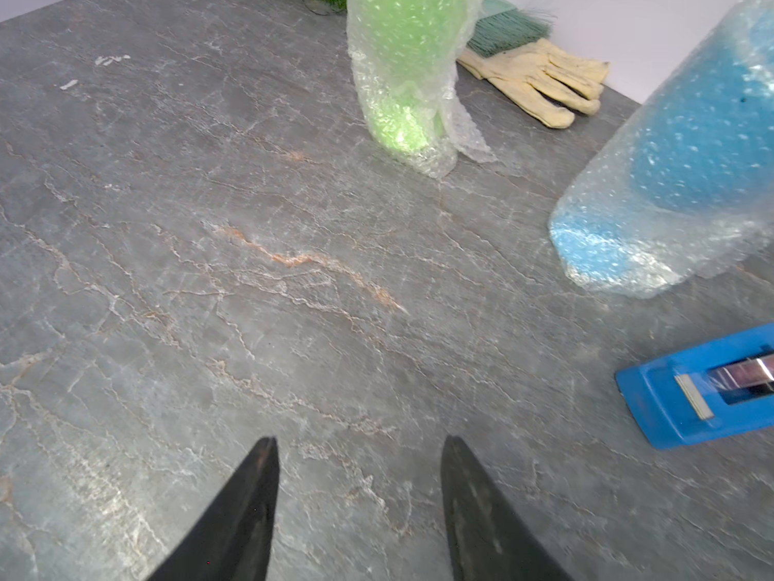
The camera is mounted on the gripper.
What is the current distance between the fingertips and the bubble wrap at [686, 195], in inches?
~9.8in.
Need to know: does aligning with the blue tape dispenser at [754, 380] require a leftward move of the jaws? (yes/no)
No.
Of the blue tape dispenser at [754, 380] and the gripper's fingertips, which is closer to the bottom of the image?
The gripper's fingertips.
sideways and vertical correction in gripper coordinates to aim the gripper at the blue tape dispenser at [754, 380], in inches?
9.9in to the right, then 2.9in down.
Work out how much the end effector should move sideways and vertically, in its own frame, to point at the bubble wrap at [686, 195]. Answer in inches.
7.9in to the right, then 1.1in up.
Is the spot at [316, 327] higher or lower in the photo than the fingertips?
Higher.
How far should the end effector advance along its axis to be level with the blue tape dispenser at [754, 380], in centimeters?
~10.6cm.
